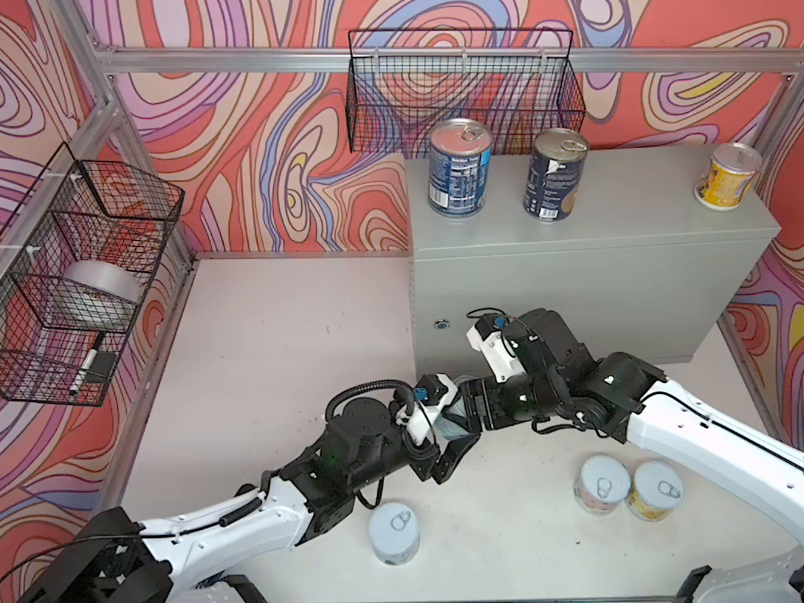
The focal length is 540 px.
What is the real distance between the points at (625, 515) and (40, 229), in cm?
96.0
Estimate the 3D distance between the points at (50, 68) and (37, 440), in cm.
56.3
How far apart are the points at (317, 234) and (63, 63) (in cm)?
55.1
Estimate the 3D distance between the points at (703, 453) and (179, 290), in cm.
110.0
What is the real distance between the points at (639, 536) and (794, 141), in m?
0.762
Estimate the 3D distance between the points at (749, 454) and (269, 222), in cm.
102.2
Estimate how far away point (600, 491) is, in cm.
83.2
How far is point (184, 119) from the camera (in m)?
1.023
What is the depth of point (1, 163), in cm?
72.9
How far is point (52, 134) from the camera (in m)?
0.835
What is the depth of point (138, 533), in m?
0.457
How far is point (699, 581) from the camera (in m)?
0.667
